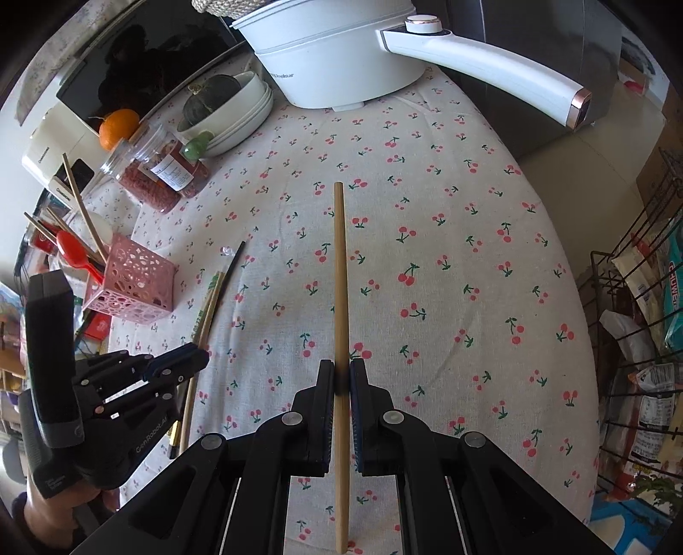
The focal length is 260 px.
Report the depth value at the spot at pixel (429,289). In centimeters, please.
17.8

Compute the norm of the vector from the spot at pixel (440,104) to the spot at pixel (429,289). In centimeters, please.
23.8

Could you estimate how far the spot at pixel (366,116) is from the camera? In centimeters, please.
25.9

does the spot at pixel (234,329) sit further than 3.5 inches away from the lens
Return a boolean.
true

